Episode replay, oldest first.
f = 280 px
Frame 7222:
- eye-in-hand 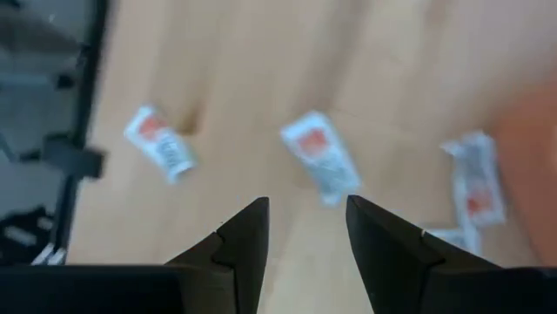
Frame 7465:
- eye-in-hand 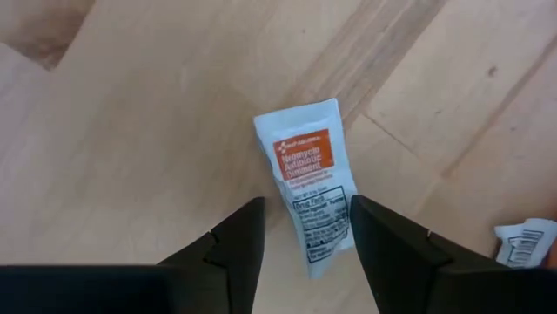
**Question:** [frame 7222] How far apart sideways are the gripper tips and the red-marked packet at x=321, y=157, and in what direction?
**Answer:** Something like 19 mm to the right.

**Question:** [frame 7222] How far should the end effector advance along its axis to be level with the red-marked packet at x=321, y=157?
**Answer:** 94 mm in the pointing direction.

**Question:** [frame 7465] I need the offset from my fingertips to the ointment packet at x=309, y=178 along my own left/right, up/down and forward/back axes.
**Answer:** 1 mm to the right, 11 mm up and 2 mm forward, gripper frame.

